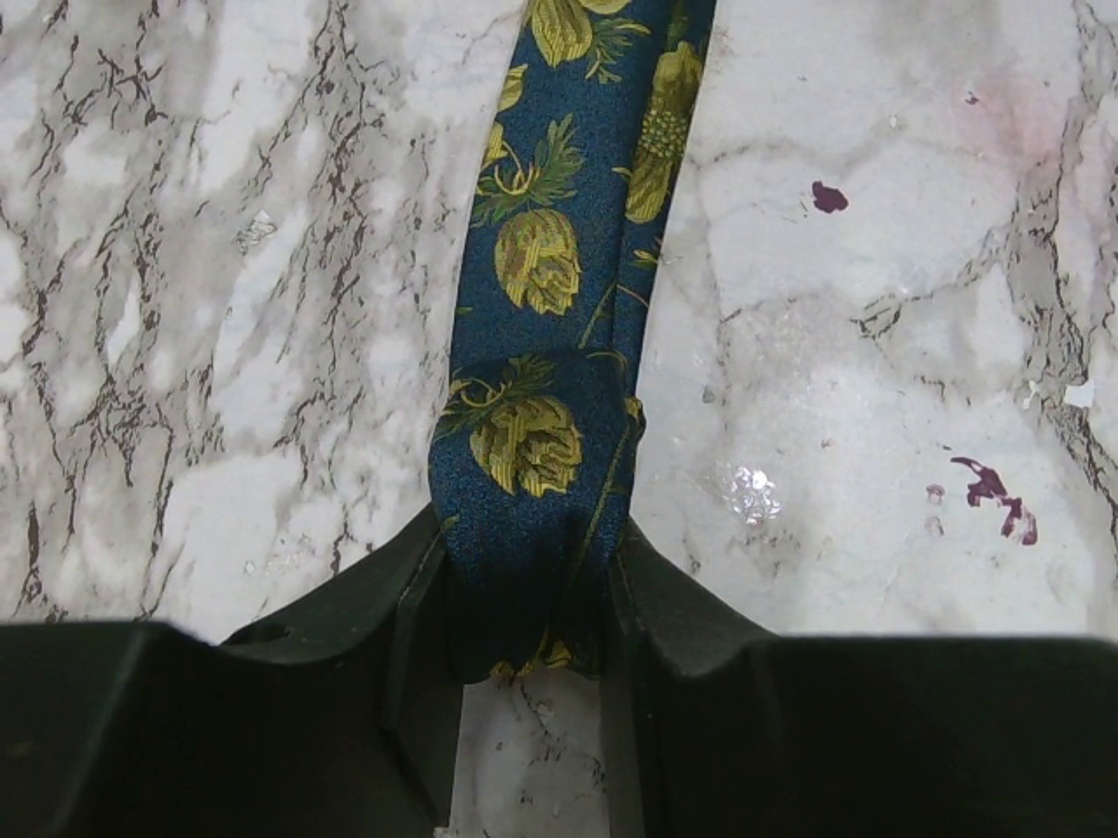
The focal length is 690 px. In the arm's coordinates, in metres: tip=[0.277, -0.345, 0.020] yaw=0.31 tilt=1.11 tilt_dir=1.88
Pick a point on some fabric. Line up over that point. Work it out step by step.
Fabric: pixel (533, 449)
Spot straight below the gripper: (534, 513)
Error right in the picture ≈ 0.001 m
Error up in the picture ≈ 0.006 m
Picture right, in the arm's axes = (cos(yaw), sin(yaw)) = (cos(0.31), sin(0.31)) = (0.952, 0.305)
Picture up, in the arm's axes = (-sin(yaw), cos(yaw)) = (-0.305, 0.952)
Move = error right × picture right + error up × picture up = 0.001 × (0.952, 0.305) + 0.006 × (-0.305, 0.952) = (-0.001, 0.006) m
Target = tip + move = (0.277, -0.345) + (-0.001, 0.006) = (0.276, -0.339) m
Distance to move = √((-0.001)² + 0.006²) = 0.006 m
Lined up to begin with (within 0.02 m)? 0.006 < 0.02, so yes
